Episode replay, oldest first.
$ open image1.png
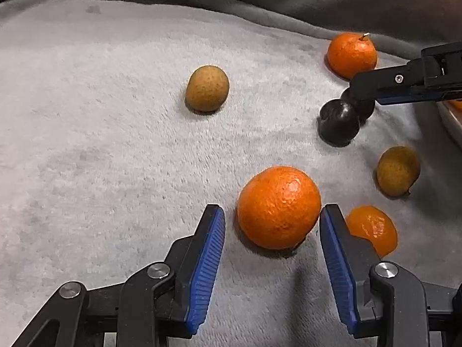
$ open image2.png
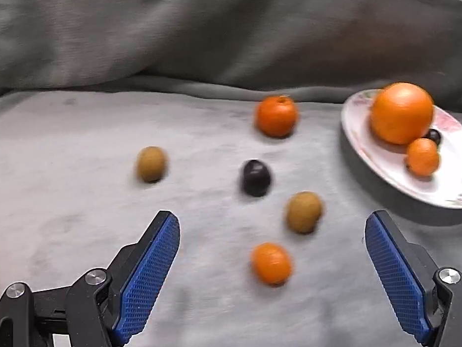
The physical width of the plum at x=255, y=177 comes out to 24mm.
